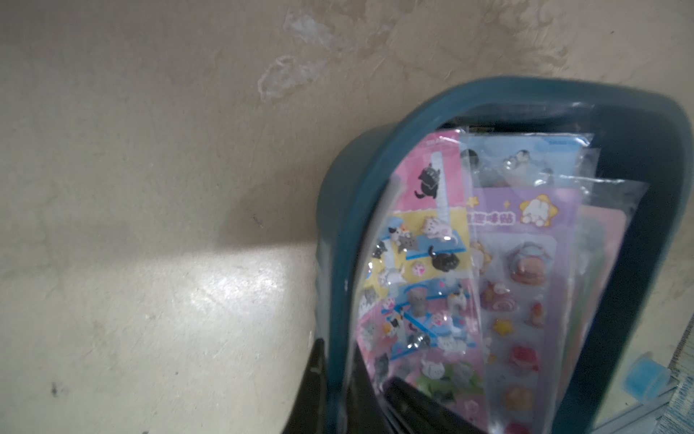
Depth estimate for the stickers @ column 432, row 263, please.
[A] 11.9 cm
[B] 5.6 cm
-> [A]
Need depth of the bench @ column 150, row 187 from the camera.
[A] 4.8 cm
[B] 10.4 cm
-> [B]
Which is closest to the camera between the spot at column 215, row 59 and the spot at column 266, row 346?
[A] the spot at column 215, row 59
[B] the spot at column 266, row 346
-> [A]
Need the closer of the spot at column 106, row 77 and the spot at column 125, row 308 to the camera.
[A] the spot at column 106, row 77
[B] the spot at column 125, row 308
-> [A]
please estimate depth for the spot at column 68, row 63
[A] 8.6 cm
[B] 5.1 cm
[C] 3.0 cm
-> [A]
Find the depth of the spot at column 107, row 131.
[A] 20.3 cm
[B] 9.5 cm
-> [B]
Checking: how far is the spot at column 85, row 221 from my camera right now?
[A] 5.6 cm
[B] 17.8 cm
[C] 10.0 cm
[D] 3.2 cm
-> [C]
